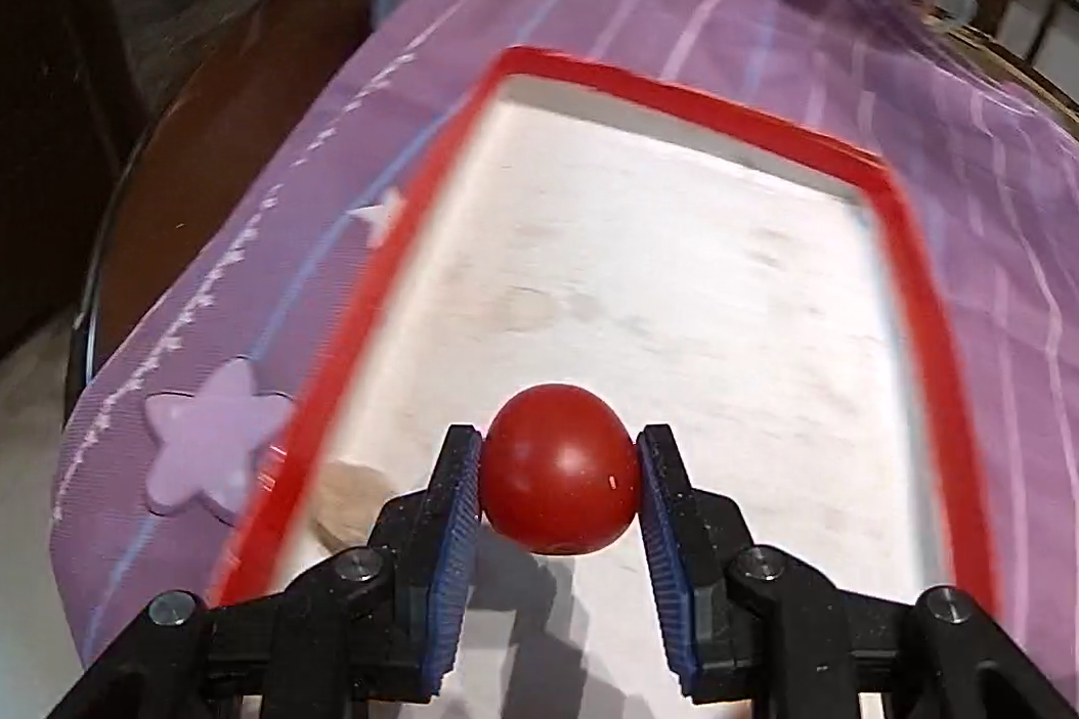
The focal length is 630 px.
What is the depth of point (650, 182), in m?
0.28
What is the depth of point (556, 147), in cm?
28.5
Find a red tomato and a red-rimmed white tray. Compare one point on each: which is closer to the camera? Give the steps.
Red tomato: pixel (560, 479), depth: about 10.5 cm
Red-rimmed white tray: pixel (719, 267), depth: about 25.3 cm
Depths: 10.5 < 25.3
Answer: red tomato
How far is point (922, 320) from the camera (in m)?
0.23
